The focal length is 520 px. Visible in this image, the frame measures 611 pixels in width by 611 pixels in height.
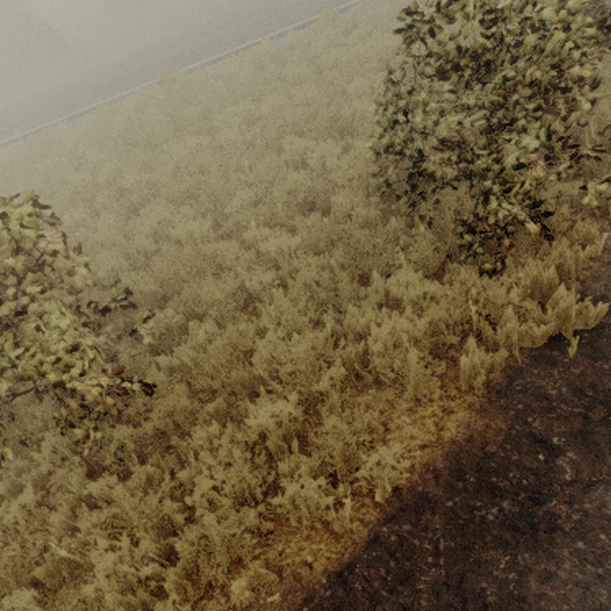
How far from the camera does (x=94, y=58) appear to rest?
2507 centimetres

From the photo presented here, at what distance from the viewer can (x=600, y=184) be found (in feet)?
20.2

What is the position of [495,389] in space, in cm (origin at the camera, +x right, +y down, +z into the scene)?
(165, 77, 477)

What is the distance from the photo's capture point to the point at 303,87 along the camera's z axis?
11635 millimetres

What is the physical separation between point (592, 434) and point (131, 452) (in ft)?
13.3

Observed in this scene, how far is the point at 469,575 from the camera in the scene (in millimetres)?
3524

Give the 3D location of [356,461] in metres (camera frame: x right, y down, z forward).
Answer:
(0.41, 1.31, 4.29)

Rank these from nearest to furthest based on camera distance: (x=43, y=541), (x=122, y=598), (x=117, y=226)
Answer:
1. (x=122, y=598)
2. (x=43, y=541)
3. (x=117, y=226)

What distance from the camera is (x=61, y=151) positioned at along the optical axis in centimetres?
1399

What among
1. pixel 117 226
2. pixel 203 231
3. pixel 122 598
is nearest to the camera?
pixel 122 598

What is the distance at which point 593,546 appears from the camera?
11.6 feet

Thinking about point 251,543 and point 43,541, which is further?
point 43,541

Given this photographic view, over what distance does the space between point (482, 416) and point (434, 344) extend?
2.95 feet

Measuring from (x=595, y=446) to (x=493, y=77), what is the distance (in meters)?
3.32

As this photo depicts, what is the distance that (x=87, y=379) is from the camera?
453cm

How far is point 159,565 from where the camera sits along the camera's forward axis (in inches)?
160

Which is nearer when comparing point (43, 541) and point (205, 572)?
point (205, 572)

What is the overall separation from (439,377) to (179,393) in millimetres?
2533

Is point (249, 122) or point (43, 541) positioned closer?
point (43, 541)

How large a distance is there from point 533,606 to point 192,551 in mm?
2397

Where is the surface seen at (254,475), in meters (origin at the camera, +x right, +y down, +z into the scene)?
(-0.43, 1.43, 4.20)

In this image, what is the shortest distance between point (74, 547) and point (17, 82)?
2850 cm
